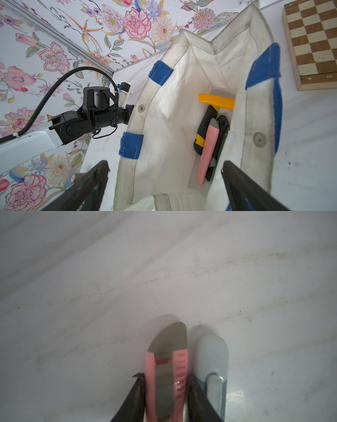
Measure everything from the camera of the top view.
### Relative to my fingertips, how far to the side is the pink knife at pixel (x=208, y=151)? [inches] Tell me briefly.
It comes to 4.3 inches right.

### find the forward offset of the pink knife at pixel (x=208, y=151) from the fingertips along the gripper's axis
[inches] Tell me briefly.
I'd say 6.1 inches.

